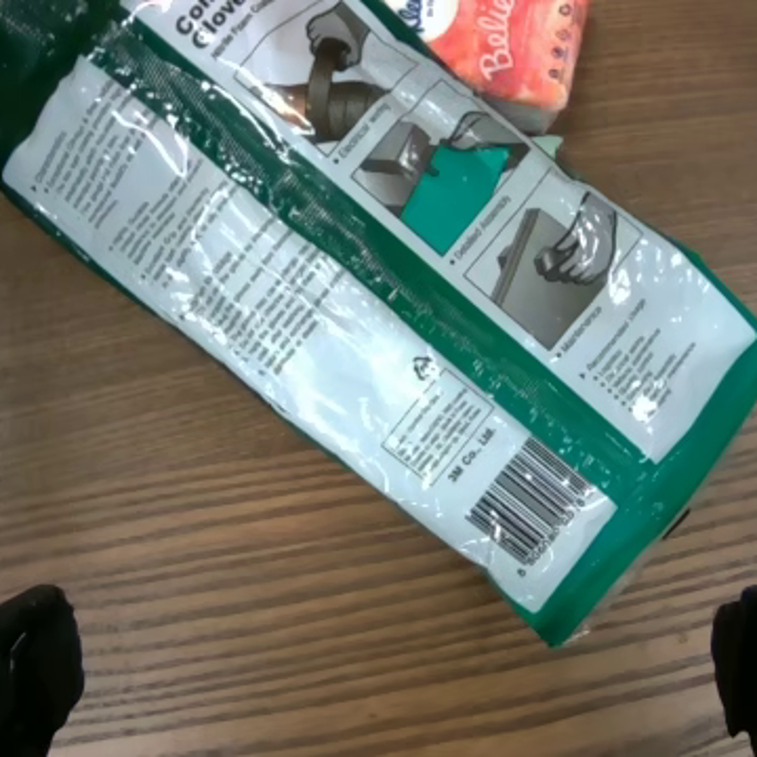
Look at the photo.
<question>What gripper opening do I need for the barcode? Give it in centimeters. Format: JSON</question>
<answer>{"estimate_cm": 3.6}</answer>
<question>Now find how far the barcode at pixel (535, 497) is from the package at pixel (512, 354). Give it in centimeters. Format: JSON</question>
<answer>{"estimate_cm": 4.9}</answer>
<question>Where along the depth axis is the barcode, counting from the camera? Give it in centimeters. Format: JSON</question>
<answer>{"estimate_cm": 23.1}</answer>
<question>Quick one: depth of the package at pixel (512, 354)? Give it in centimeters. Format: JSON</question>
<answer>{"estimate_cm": 22.5}</answer>
